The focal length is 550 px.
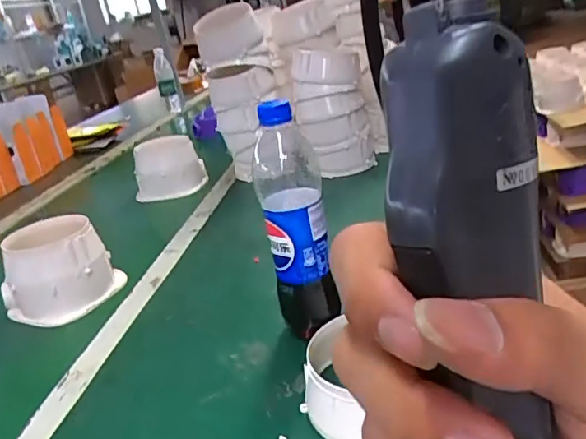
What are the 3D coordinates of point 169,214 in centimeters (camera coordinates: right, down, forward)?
(-28.4, -1.0, 126.7)

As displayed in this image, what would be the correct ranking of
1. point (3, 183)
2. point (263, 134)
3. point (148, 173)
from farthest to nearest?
1. point (3, 183)
2. point (148, 173)
3. point (263, 134)

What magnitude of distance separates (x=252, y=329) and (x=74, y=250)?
264 mm

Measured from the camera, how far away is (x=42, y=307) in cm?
69.1

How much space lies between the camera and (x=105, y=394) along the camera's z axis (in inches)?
20.41

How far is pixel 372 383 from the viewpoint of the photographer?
14.0 centimetres

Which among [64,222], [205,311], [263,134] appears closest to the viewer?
[263,134]

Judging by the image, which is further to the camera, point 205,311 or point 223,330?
point 205,311

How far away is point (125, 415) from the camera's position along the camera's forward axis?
18.98 inches

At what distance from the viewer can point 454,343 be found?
0.366ft

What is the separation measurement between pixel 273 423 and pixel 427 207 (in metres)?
0.368

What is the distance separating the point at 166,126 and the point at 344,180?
3.702ft

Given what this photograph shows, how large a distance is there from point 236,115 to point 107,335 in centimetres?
53.3

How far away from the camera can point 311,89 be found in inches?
38.45

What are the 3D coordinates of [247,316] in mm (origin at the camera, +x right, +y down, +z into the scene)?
(-52, 110, 626)

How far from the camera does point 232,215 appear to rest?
3.223 ft

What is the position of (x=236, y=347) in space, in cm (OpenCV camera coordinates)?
(-5.8, 13.2, 56.6)

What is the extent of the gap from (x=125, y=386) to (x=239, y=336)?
0.408 ft

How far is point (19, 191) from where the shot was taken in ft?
4.289

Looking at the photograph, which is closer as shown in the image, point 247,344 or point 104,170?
point 247,344

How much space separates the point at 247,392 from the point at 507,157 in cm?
42.2

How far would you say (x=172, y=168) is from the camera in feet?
3.607
